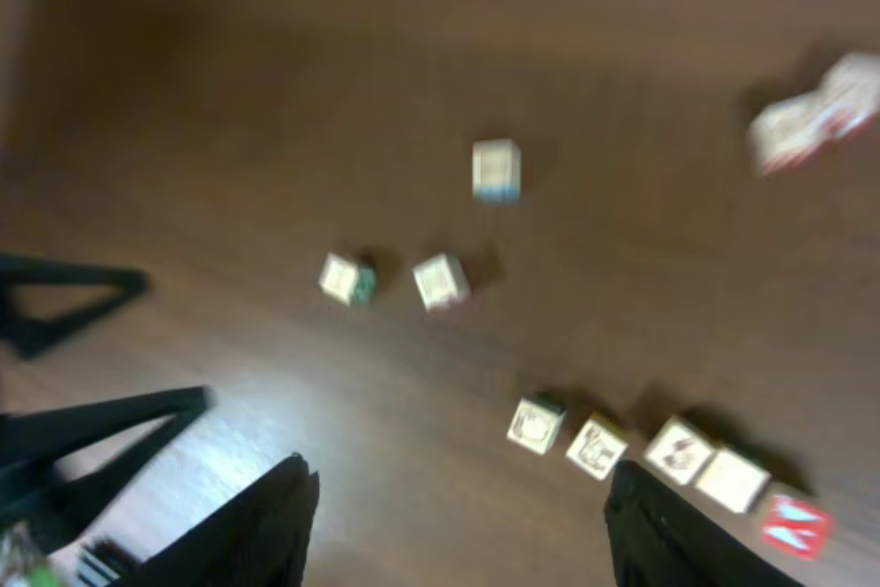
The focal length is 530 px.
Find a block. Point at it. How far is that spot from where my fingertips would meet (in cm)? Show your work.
Where the fingertips would meet: at (457, 486), depth ≈ 9.5 cm
Block: at (497, 154), depth ≈ 39.7 cm
Forward = object depth − fingertip depth = 39.7 − 9.5 = 30.2 cm
Right of the fingertips ≈ 3.0 cm
Down from the fingertips ≈ -13.8 cm
Total distance = √(forward² + right² + down²) = √(30.2² + 3.0² + (-13.8)²) = 33.3 cm
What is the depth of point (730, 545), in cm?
6.4
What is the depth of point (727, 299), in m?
0.362
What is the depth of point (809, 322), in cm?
34.4
